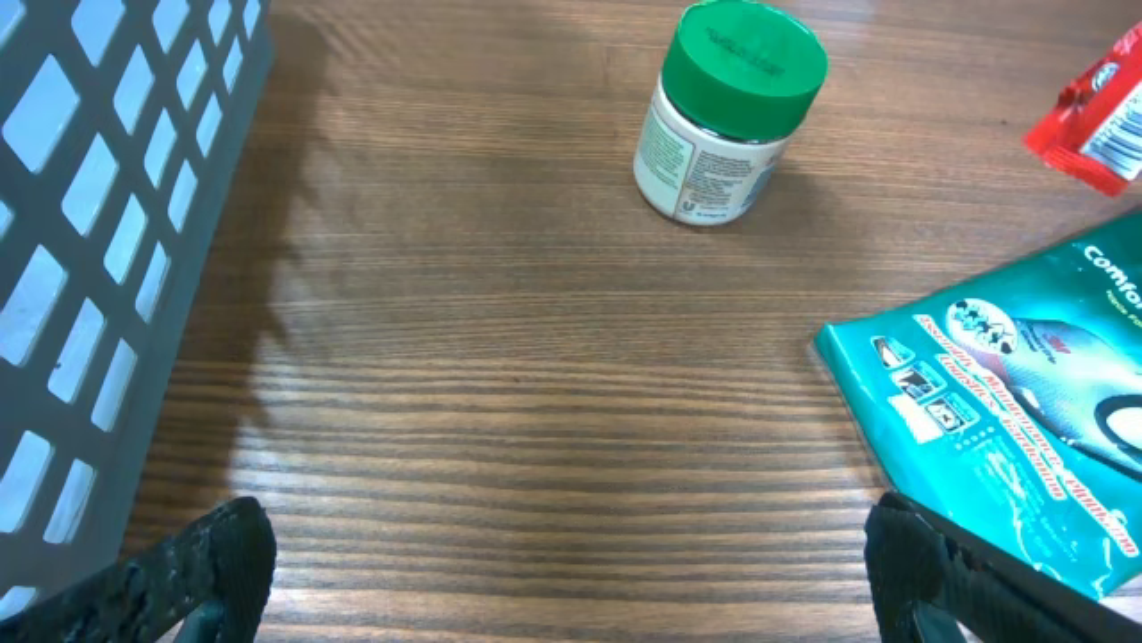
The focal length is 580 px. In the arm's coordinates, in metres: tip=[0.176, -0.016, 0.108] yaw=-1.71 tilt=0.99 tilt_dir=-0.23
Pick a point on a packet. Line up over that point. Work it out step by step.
Packet: at (989, 374)
Going straight down, the gripper lands at: (525, 595)
Gap right in the image ≈ 0.200 m
Gap up in the image ≈ 0.090 m
Image right, in the arm's axes = (cos(yaw), sin(yaw)) = (cos(-1.71), sin(-1.71)) = (-0.139, -0.990)
Image up, in the arm's axes = (-sin(yaw), cos(yaw)) = (0.990, -0.139)
Move = gap right · image right + gap up · image up = 0.200 · (-0.139, -0.990) + 0.090 · (0.990, -0.139) = (0.061, -0.211) m
Goal = tip + move = (0.176, -0.016) + (0.061, -0.211) = (0.237, -0.227) m
Distance to move = √(0.061² + (-0.211)²) = 0.220 m
Lined up to begin with (within 0.02 m)? 0.220 ≥ 0.02, so no
